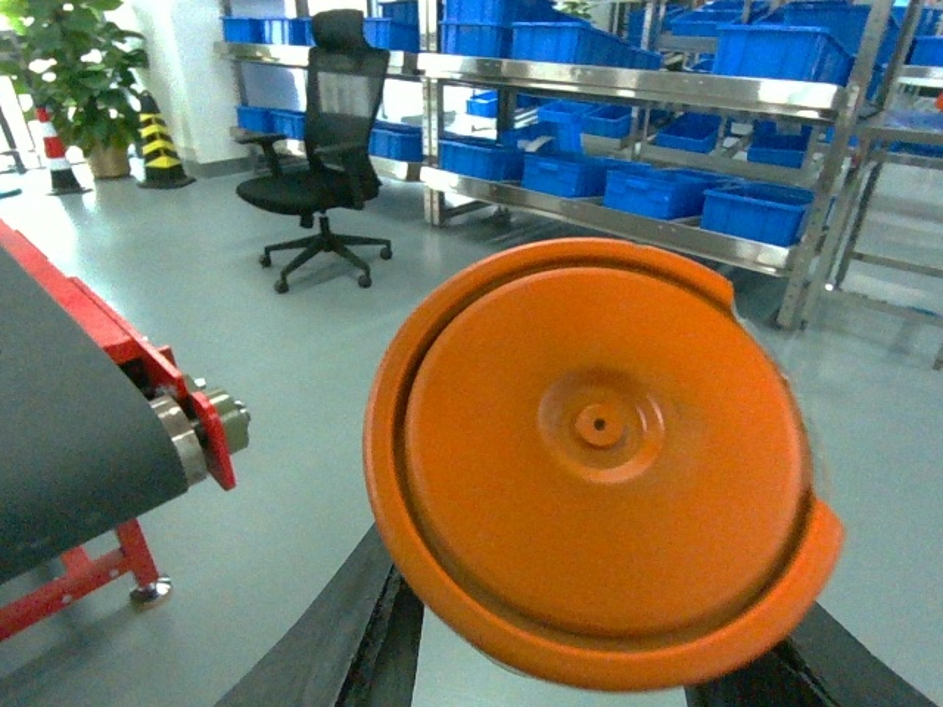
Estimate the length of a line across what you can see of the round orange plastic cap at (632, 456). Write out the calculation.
Real span: about 4.9 cm
Edges: (386, 546), (793, 398)
Span in pixels = sqrt((793 - 386)^2 + (546 - 398)^2) = 433 px
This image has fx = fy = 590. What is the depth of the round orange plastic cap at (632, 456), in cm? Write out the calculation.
Distance from the camera = focal length * real span / span in pixels = 590 * 4.9 / 433 = 6.7 cm
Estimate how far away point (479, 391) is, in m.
0.066
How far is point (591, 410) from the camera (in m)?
0.066
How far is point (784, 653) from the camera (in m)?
0.063
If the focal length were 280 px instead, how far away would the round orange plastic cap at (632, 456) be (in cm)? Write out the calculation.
Distance from the camera = focal length * real span / span in pixels = 280 * 4.9 / 433 = 3.2 cm
